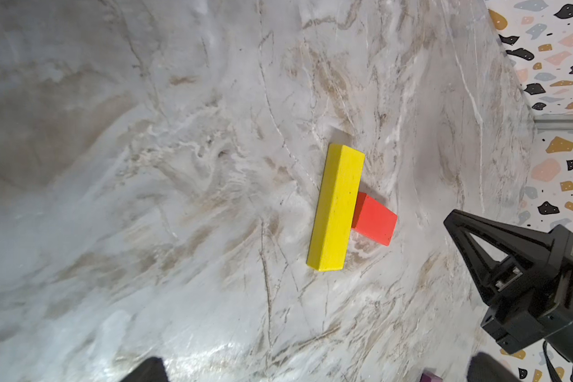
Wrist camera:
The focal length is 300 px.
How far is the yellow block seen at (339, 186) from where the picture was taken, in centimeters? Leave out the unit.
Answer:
22.5
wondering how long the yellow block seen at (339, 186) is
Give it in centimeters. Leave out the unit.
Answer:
8.8
